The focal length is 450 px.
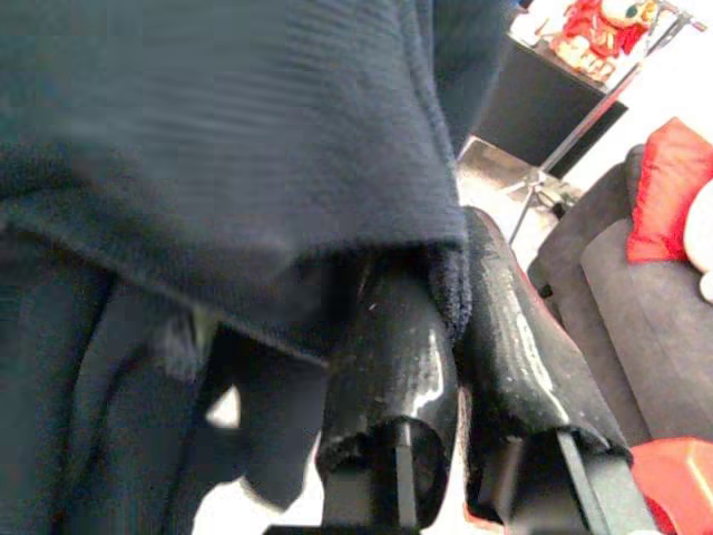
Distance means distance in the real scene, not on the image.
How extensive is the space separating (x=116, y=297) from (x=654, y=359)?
105.9cm

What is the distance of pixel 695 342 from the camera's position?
0.916 m

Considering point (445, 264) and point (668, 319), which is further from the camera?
point (668, 319)

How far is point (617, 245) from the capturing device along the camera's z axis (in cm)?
101.5

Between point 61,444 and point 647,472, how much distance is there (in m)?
0.620

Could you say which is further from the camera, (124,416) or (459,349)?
(124,416)

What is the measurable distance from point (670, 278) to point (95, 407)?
3.741 feet

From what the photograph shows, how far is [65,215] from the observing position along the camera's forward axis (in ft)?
0.245

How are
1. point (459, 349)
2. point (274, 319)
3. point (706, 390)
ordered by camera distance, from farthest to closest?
point (706, 390), point (274, 319), point (459, 349)

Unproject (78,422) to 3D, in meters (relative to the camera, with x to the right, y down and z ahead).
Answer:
(-0.060, 0.036, 0.098)

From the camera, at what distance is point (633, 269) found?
3.241 ft

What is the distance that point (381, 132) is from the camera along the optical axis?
0.062 m

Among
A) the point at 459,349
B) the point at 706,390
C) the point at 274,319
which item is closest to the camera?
the point at 459,349

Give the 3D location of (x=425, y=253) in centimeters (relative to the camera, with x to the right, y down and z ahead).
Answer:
(1.0, -0.1, 6.4)

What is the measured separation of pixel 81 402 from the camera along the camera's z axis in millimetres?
97

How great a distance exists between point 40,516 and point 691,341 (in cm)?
111.6

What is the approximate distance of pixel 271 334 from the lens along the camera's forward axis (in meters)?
0.090

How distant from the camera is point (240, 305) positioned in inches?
3.29

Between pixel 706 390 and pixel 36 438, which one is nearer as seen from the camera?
pixel 36 438

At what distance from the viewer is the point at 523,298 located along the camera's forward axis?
63 millimetres

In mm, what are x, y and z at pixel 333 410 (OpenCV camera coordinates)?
(-3, 19, 58)

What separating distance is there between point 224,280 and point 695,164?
1.160 m
